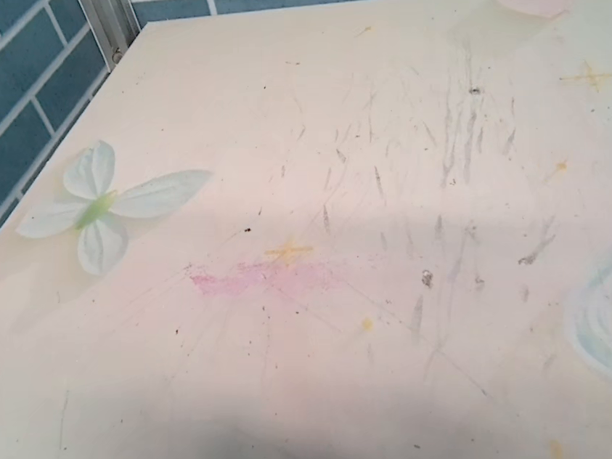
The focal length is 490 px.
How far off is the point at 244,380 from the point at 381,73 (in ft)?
0.701

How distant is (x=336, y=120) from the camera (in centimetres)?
30.1

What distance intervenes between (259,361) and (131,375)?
5.7 cm

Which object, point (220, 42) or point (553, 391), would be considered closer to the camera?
point (553, 391)

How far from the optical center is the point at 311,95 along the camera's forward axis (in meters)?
0.323

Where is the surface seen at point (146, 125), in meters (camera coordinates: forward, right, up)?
(0.334, -0.113, 0.067)

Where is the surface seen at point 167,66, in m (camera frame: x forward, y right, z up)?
(0.382, -0.112, 0.119)

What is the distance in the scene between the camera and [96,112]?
1.171ft

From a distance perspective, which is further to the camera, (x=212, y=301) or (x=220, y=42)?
(x=220, y=42)

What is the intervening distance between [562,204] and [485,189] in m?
0.033

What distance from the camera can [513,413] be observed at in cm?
17.6

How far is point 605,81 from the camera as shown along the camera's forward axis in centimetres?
28.6

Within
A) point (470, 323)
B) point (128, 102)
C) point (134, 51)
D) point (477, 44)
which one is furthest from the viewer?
point (134, 51)

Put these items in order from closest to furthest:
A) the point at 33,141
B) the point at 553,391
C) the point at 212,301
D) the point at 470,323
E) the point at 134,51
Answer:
the point at 553,391
the point at 470,323
the point at 212,301
the point at 33,141
the point at 134,51

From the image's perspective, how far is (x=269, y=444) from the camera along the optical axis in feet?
0.584

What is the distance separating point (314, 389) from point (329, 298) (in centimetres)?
4.1

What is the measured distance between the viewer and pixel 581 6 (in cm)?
34.0

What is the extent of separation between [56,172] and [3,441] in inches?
6.93

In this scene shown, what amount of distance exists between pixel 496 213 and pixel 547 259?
31 mm

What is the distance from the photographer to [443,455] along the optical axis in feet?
0.555

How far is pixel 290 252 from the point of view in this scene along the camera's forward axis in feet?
0.780

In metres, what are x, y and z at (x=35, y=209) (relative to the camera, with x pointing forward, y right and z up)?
(0.292, -0.171, 0.011)

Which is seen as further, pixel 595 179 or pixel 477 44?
pixel 477 44
